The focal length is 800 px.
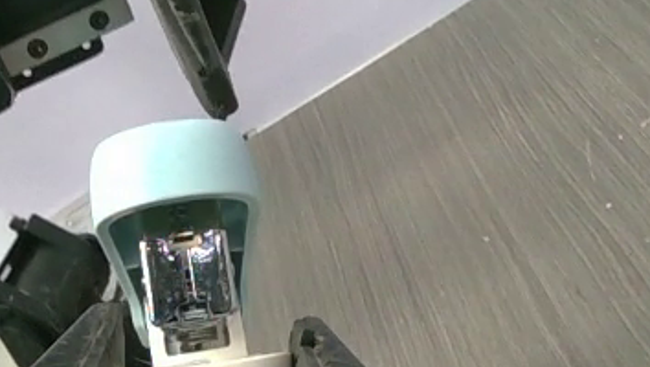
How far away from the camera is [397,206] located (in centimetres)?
57.6

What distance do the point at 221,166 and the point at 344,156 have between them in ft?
1.703

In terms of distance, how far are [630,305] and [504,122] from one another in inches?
7.40

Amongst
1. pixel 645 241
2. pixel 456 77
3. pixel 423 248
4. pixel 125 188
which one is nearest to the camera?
pixel 125 188

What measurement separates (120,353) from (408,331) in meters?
0.380

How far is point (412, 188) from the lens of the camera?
0.581m

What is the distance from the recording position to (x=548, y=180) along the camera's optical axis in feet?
1.705

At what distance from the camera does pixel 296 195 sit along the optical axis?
650mm

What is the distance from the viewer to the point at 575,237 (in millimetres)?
477

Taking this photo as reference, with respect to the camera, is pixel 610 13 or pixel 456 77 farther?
pixel 456 77

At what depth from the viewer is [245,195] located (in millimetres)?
139

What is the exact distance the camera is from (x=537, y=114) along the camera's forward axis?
568 mm

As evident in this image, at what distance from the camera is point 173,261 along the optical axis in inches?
5.43

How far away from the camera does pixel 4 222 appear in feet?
1.642

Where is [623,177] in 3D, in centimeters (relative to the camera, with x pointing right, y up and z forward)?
(17.2, 0.3, 49.1)

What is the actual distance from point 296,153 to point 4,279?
0.289 meters

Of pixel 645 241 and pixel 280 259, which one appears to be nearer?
pixel 645 241

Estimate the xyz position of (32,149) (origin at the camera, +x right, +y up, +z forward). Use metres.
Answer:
(-0.308, 0.036, 0.807)

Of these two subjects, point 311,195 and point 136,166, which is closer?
point 136,166

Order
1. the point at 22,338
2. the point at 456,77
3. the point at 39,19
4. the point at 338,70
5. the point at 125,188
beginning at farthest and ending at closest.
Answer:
the point at 338,70
the point at 456,77
the point at 22,338
the point at 39,19
the point at 125,188

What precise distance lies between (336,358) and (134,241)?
0.154 feet

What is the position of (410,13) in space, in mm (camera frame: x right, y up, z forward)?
(80, 165, 804)

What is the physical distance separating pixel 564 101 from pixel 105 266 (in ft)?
1.091
